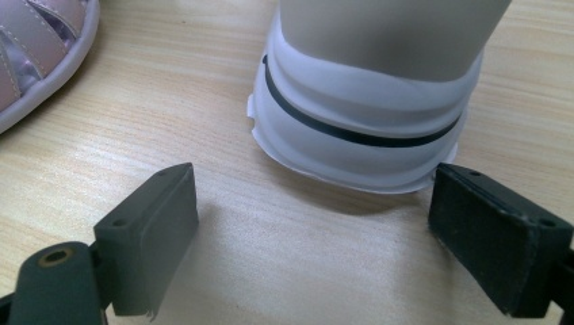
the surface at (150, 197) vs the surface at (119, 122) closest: the surface at (150, 197)
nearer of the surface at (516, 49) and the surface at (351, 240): the surface at (351, 240)
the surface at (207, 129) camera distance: 12.3 cm
